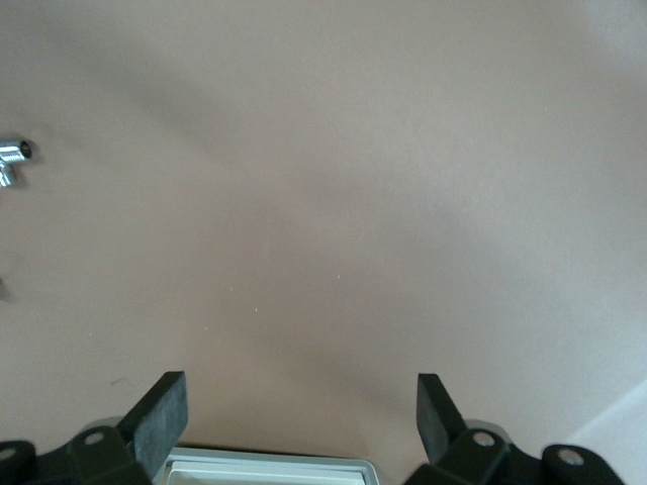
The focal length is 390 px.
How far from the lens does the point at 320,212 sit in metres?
0.385

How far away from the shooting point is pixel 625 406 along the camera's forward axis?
56.3 centimetres

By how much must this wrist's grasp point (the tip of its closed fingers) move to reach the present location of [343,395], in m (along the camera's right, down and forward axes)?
(0.031, 0.125, 0.327)

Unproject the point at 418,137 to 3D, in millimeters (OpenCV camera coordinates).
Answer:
(85, -102, 365)

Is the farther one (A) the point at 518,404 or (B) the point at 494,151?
(A) the point at 518,404

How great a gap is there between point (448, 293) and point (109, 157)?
36.8 cm

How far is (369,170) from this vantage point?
0.373m

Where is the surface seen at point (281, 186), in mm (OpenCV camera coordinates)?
(-42, -57, 369)

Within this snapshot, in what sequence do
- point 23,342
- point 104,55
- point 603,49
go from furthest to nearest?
point 23,342
point 603,49
point 104,55

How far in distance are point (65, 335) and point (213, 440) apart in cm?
22.0

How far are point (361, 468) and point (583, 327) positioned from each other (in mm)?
345

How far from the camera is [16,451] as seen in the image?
10.1cm

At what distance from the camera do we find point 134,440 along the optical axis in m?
0.114

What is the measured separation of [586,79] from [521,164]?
9.1 cm

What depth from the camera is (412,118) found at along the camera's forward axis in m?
0.357

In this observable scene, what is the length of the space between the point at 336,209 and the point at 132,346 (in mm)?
267

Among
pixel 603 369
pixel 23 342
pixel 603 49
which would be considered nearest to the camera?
pixel 603 49

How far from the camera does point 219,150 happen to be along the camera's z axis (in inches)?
13.74

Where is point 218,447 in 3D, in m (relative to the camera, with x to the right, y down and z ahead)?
(-0.140, 0.259, 0.504)

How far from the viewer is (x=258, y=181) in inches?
14.36

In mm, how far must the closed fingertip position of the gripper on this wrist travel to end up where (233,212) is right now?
244

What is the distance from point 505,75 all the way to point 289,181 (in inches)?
8.58

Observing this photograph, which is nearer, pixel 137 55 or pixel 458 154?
pixel 137 55

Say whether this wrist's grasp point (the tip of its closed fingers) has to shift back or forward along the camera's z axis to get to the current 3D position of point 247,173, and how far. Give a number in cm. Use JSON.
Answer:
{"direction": "forward", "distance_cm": 19.6}

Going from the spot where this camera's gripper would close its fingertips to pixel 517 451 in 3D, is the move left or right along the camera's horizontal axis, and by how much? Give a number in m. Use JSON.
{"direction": "right", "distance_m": 0.064}

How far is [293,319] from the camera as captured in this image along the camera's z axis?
0.435 metres

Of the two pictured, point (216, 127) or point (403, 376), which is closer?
point (216, 127)
